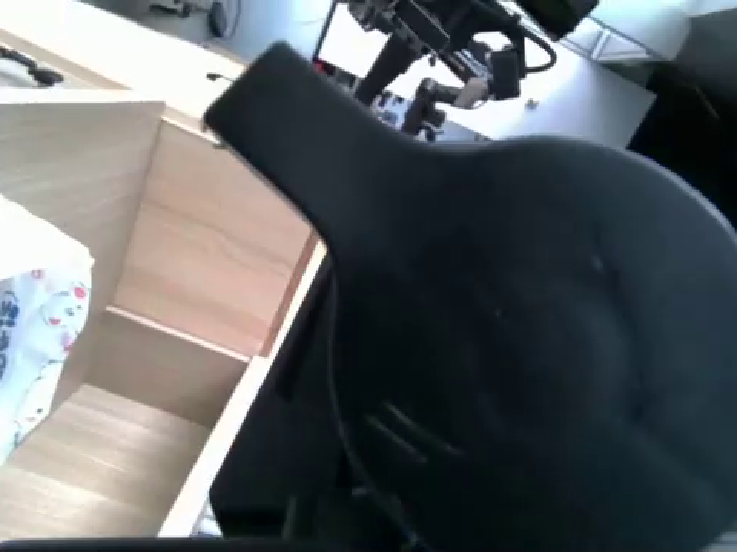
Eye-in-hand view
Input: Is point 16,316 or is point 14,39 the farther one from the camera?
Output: point 14,39
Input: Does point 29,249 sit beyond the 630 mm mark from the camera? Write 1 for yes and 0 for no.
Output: 0
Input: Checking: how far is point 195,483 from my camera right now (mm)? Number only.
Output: 555
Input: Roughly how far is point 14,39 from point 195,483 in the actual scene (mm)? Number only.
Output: 621
